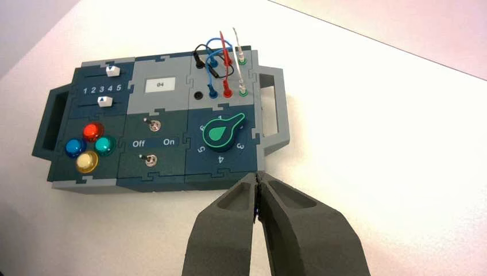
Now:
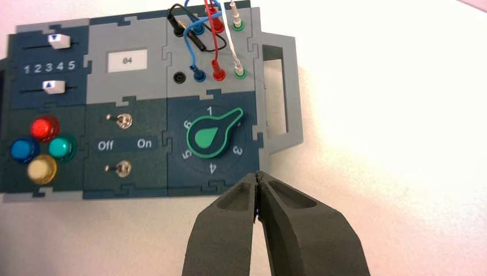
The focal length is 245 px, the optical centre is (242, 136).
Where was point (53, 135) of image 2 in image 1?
[99, 136]
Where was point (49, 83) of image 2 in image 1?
[102, 98]
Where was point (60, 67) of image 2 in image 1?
[110, 89]
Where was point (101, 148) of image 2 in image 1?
[135, 145]
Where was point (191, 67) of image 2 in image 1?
[207, 88]
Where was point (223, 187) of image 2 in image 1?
[229, 174]
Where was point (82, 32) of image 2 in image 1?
[129, 66]
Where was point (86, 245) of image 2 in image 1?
[105, 240]
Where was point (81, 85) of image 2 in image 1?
[124, 101]
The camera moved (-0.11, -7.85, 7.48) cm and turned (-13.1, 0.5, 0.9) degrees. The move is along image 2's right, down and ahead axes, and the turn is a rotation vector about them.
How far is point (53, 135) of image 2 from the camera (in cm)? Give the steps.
Match in image 1: (99, 136)
Lens distortion: small
Corrected for the turn = (99, 136) rotated by (13.1, -0.5, -0.9) degrees = (92, 81)
Shift in y = 81 - 135 = -54 px
Pixels from centre = 81 - 136 = -55 px
Depth = (focal length * move down - pixels from centre * move ahead) / shift = (245 * (-7.85) - (-55) * 7.48) / (-54) = (-1923.25 - (-411.4)) / (-54) = -1511.85 / (-54) = 28.0 cm
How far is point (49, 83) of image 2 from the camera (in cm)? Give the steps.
Match in image 1: (102, 98)
Lens distortion: small
Corrected for the turn = (102, 98) rotated by (13.1, -0.5, -0.9) degrees = (89, 40)
Shift in y = 40 - 83 = -43 px
Pixels from centre = 40 - 136 = -96 px
Depth = (focal length * move down - pixels from centre * move ahead) / shift = (245 * (-7.85) - (-96) * 7.48) / (-43) = (-1923.25 - (-718.08)) / (-43) = -1205.17 / (-43) = 28.0 cm
